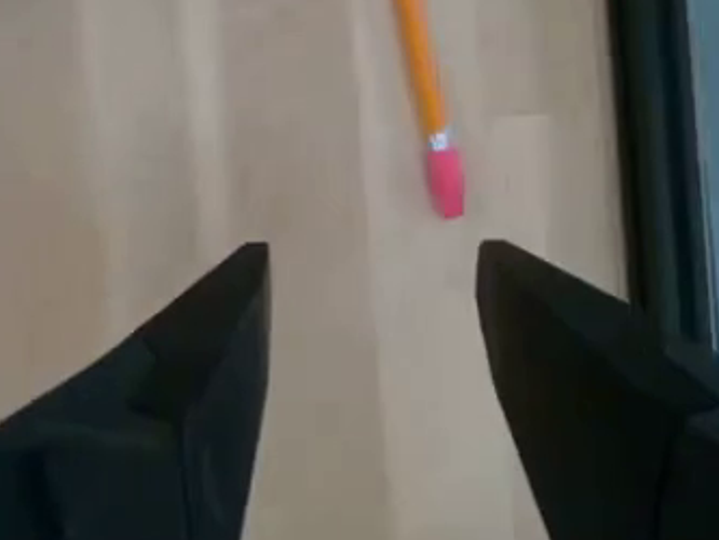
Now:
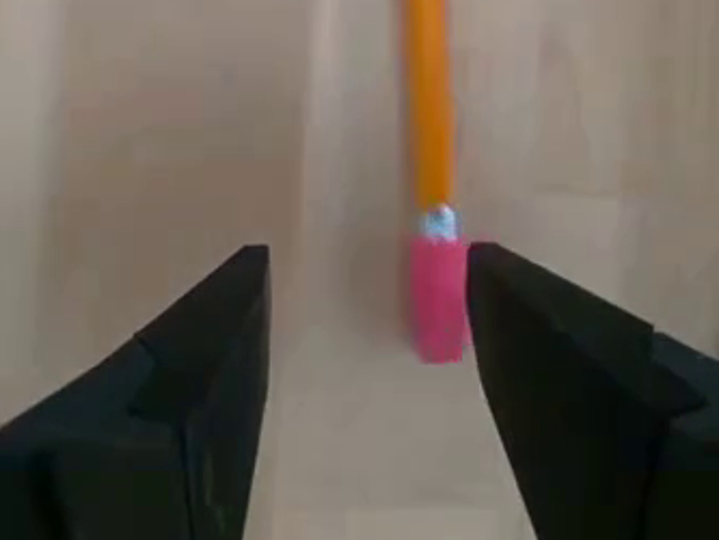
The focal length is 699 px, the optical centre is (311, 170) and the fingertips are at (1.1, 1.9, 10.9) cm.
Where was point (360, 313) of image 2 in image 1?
[402, 196]
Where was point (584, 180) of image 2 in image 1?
[515, 105]
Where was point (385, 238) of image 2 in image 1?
[411, 153]
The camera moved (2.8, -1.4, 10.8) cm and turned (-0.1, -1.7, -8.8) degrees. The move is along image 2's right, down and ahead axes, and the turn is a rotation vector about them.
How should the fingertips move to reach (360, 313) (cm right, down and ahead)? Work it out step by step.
In image 1: (402, 196)
Lens distortion: small
Without the rotation = (402, 196) rotated by (0.1, 1.7, 8.8) degrees = (418, 210)
Parallax in y = 210 - 313 = -103 px
Pixels from centre = 210 - 170 = 40 px
Depth = (focal length × move down - pixels from centre × move ahead) / parallax = (699 × (-1.4) - 40 × 10.8) / (-103) = (-978.6 - 432) / (-103) = -1410.6 / (-103) = 13.7 cm
Right of the camera = (x - centre x) × depth / focal length = (360 - 311) × 13.7 / 699 = 1.0 cm
Down from the camera = (y - centre y) × depth / focal length = (313 - 170) × 13.7 / 699 = 2.8 cm
From the fingertips = (right, down, depth) - fingertips = (1.0, 2.8, 13.7) - (1.1, 1.9, 10.9) = (-0.1, 0.9, 2.8) cm
Between the fingers? no
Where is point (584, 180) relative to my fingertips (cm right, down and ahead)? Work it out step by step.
In image 1: (515, 105)
Lens distortion: small
Without the rotation = (515, 105) rotated by (0.1, 1.7, 8.8) degrees = (545, 137)
Parallax in y = 137 - 180 = -43 px
Pixels from centre = 137 - 170 = -33 px
Depth = (focal length × move down - pixels from centre × move ahead) / parallax = (699 × (-1.4) - (-33) × 10.8) / (-43) = (-978.6 - (-356.4)) / (-43) = -622.2 / (-43) = 14.5 cm
Right of the camera = (x - centre x) × depth / focal length = (584 - 311) × 14.5 / 699 = 5.7 cm
Down from the camera = (y - centre y) × depth / focal length = (180 - 170) × 14.5 / 699 = 0.2 cm
From the fingertips = (right, down, depth) - fingertips = (5.7, 0.2, 14.5) - (1.1, 1.9, 10.9) = (4.6, -1.7, 3.6) cm
Between the fingers? no
